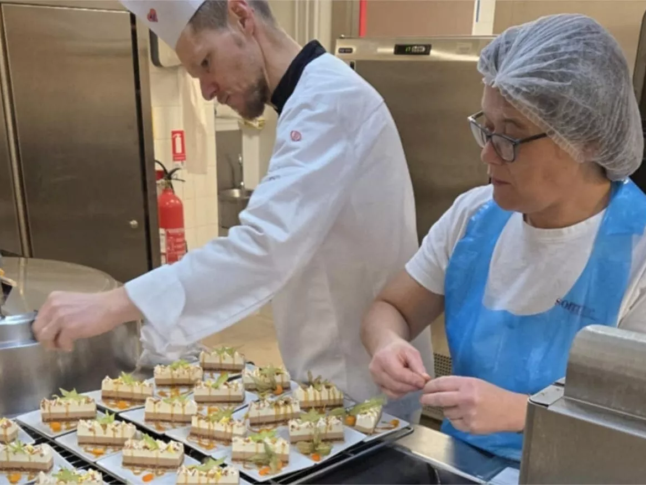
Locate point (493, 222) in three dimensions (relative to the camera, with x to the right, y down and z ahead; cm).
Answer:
(33, -4, 122)

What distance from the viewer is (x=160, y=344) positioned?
113 centimetres

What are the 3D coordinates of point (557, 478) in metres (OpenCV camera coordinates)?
(0.14, 0.15, 0.38)

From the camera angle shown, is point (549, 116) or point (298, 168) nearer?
point (549, 116)

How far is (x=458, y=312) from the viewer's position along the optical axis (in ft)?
3.97

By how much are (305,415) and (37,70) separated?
83.1 inches

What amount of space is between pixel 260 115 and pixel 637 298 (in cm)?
90

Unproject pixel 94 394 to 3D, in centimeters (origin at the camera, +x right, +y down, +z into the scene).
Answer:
(-47, 31, 128)

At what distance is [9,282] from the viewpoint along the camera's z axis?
1508 mm

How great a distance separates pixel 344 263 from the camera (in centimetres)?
135

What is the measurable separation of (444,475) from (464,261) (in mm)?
405

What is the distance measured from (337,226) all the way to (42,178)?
1.86m

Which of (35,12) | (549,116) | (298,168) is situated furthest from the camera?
(35,12)

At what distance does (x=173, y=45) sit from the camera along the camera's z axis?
1361 mm

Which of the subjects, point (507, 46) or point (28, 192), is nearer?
point (507, 46)

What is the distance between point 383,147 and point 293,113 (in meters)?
0.21

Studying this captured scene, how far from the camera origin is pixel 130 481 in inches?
38.9

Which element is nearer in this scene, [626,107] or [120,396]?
[626,107]

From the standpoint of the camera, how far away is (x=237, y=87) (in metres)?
1.37

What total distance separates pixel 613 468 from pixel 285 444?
767 mm

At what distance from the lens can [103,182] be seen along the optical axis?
9.53ft

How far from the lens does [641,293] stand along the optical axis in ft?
3.32

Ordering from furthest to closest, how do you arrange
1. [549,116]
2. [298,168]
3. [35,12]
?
[35,12], [298,168], [549,116]
